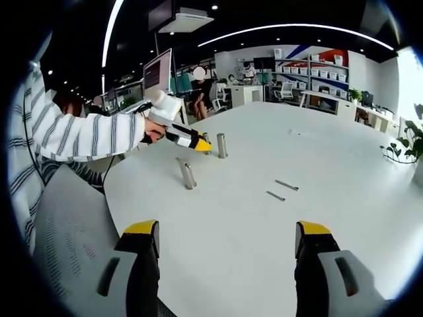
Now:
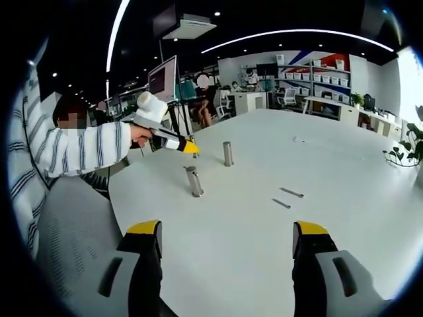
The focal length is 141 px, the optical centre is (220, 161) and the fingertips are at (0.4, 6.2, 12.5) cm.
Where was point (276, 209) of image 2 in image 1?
[270, 202]
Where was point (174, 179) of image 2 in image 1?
[168, 171]
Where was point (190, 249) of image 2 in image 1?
[184, 244]
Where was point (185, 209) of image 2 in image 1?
[179, 203]
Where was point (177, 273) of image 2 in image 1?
[172, 269]
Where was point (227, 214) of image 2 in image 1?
[221, 207]
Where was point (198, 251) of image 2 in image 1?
[192, 246]
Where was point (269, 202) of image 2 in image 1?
[264, 195]
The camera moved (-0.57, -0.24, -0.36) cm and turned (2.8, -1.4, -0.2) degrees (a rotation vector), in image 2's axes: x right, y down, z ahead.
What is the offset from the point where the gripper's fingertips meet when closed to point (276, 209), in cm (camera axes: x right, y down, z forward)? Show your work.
Same point in image 1: (270, 202)
Lens distortion: small
Without the rotation = (270, 202) rotated by (-2.8, 1.4, 0.2) degrees = (275, 210)
Parallax in x = 275 - 276 = -1 px, too small to triangulate
Depth ~ 22.9 cm
Right of the camera ~ 10.0 cm
Down from the camera ~ 8.6 cm
Offset = (right, down, depth) - fingertips = (10.0, 8.6, 22.9) - (0.4, 6.2, 12.5) = (9.6, 2.4, 10.4) cm
Would closing now pinch that exact spot? no
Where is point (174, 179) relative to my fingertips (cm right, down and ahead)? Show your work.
Same point in image 1: (168, 171)
Lens distortion: small
Without the rotation = (168, 171) rotated by (-2.8, 1.4, 0.2) degrees = (172, 178)
Parallax in x = 172 - 174 = -2 px, too small to triangulate
Depth ~ 35.2 cm
Right of the camera ~ -12.0 cm
Down from the camera ~ 4.6 cm
Offset = (right, down, depth) - fingertips = (-12.0, 4.6, 35.2) - (0.4, 6.2, 12.5) = (-12.4, -1.6, 22.7) cm
Would closing now pinch that exact spot? no
